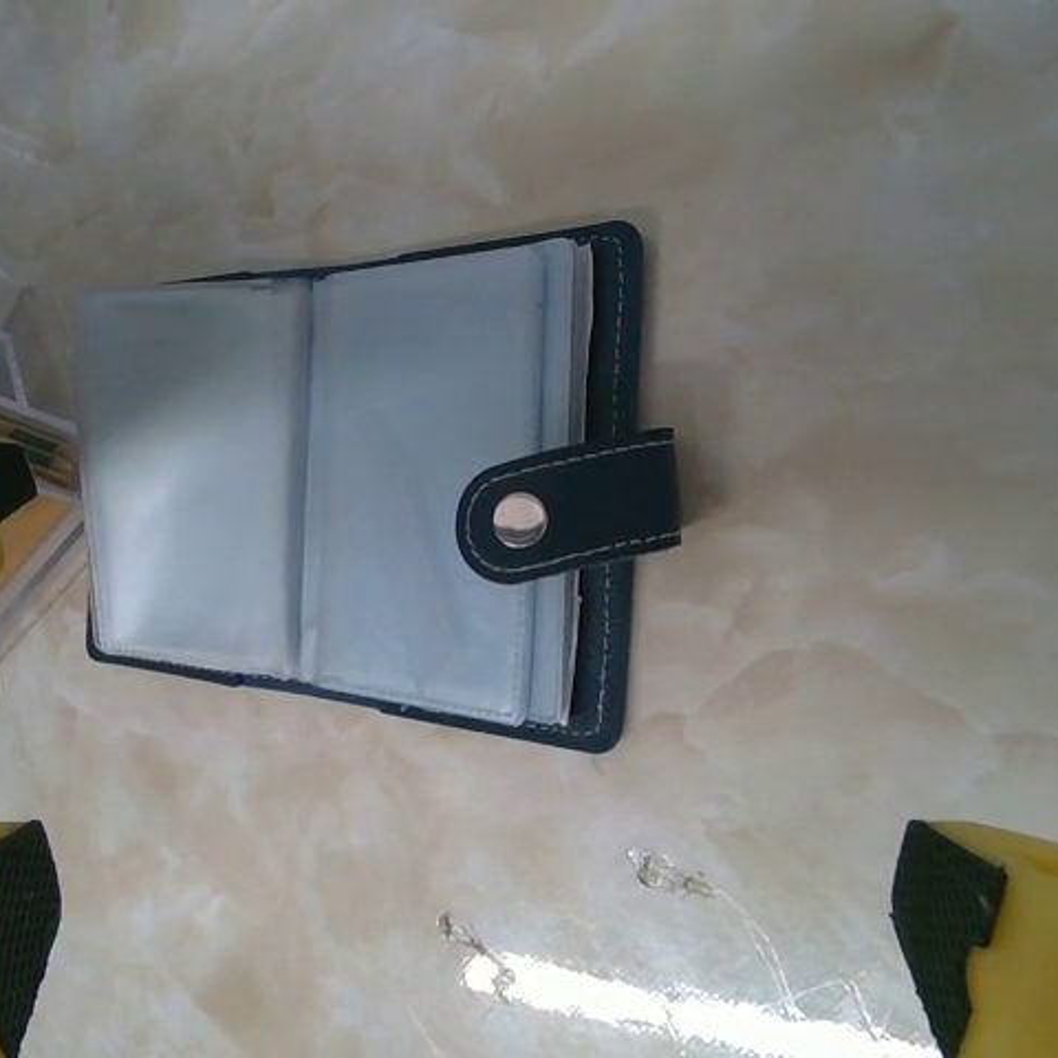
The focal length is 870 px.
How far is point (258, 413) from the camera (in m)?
0.212
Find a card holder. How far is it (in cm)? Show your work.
Location: (411, 369)
Edge pixels: (370, 263), (387, 711)
Size in the image = sqrt((387 - 370)^2 + (711 - 263)^2) = 448 px
Actual size: about 10.2 cm
Distance from the camera = focal length * actual size / size in the image = 870 * 10.2 / 448 = 19.8 cm
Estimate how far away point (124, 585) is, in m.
0.225
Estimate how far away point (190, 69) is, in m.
0.240
